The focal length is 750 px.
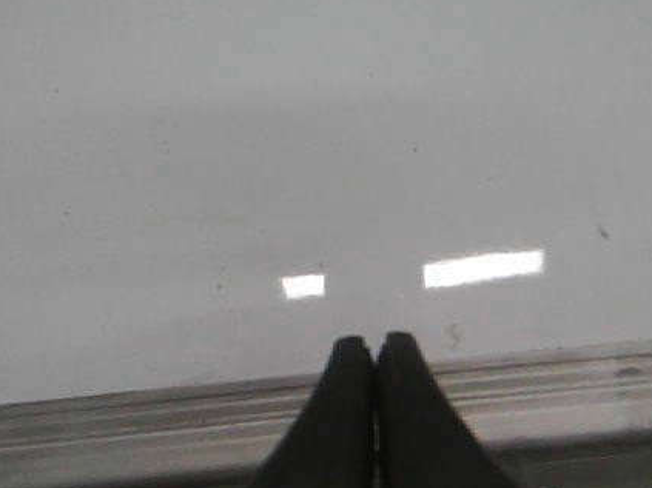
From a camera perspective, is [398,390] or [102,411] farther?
[102,411]

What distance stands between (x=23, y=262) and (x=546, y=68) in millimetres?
121

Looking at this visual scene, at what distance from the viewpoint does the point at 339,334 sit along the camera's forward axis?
0.166m

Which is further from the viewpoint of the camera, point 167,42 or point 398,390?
point 167,42

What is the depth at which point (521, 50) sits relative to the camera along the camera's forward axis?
0.161 meters

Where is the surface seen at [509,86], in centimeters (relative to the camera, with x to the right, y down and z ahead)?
(4.0, -3.5, 16.2)

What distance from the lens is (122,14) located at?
0.545 ft

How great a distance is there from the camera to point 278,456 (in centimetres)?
8.3

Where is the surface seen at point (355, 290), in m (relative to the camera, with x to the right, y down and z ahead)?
(0.006, 0.010, 0.165)

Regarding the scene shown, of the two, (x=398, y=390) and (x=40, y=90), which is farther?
(x=40, y=90)

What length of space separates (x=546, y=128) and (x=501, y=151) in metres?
0.011

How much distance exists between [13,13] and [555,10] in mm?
119

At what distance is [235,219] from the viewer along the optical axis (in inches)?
6.53

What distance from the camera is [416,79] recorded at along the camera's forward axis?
16.3cm

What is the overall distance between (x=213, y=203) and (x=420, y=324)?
5.2 cm

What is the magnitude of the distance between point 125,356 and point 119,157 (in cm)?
4.3

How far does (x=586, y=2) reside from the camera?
16.0 cm

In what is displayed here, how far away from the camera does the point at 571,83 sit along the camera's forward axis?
16.1cm

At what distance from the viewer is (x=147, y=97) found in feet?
0.545

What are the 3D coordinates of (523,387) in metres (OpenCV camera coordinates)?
(0.042, 0.030, 0.162)

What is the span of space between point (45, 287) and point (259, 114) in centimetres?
5.9
